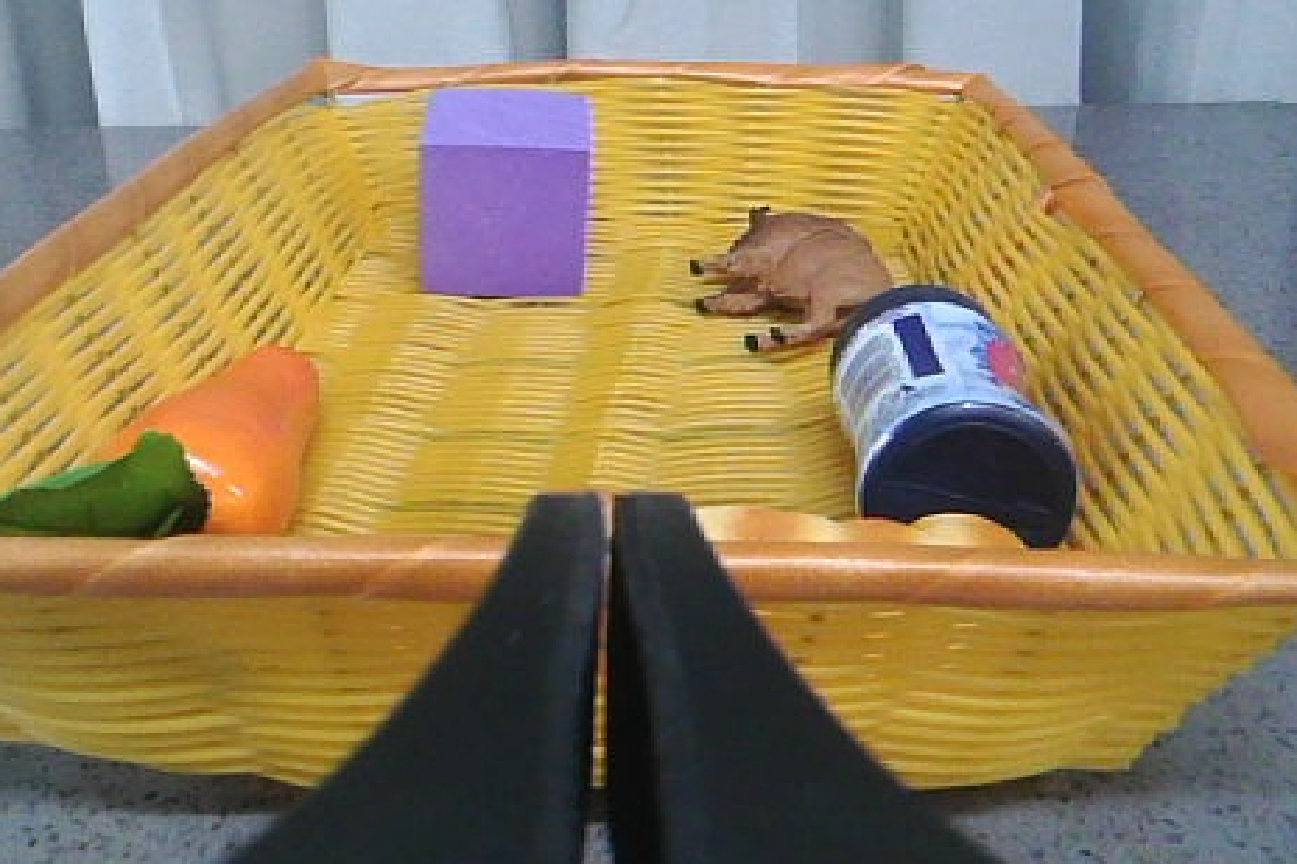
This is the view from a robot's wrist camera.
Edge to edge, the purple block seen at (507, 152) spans 58 mm.
